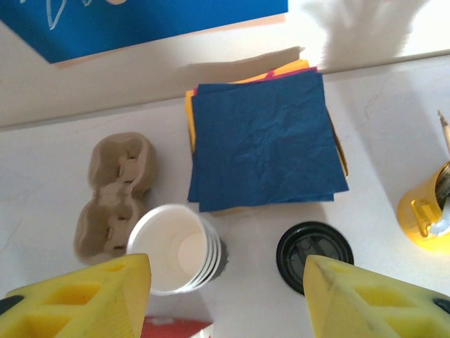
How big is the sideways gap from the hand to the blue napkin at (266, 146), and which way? Right: 5.6 centimetres
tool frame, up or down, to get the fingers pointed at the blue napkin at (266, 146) Down
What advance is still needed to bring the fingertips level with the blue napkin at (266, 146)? Around 30.0 centimetres
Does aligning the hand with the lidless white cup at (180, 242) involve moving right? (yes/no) No
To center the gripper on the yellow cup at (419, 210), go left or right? Right
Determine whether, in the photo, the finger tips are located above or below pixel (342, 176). Below
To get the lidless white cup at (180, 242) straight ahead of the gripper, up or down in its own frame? Down
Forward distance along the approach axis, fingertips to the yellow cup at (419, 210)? Around 18.9 centimetres
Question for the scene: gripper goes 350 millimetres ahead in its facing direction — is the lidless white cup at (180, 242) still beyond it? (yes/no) No
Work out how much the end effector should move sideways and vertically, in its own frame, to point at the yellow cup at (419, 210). Right: 21.9 centimetres, down: 11.0 centimetres
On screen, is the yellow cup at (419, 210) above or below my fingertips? Above
